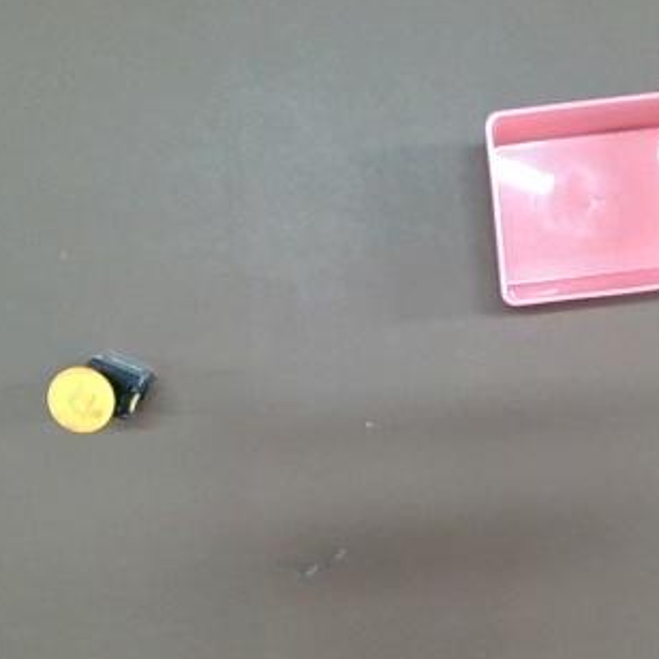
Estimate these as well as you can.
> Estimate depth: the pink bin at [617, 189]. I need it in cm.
The camera is 53.9 cm from the pink bin at [617, 189].
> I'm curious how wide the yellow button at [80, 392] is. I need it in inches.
Close to 1.5 in.
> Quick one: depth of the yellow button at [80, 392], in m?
It's roughly 0.481 m from the lens.
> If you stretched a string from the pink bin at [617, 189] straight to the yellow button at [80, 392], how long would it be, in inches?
I'd say 14.2 in.
